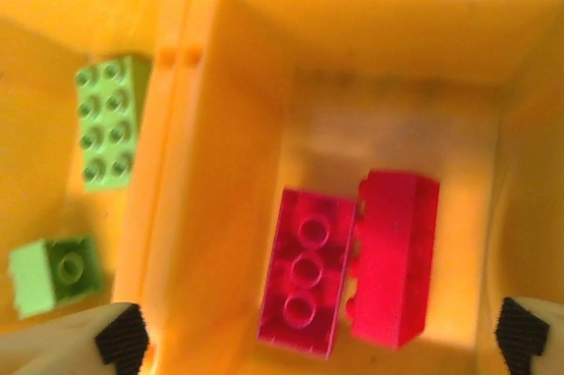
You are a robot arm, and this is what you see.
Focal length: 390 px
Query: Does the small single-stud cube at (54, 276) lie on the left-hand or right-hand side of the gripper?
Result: left
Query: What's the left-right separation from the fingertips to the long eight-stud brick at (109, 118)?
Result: left by 10.2 cm
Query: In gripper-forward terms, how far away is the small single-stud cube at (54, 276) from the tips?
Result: around 7.2 cm
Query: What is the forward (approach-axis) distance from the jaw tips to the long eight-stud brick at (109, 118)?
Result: around 11.1 cm
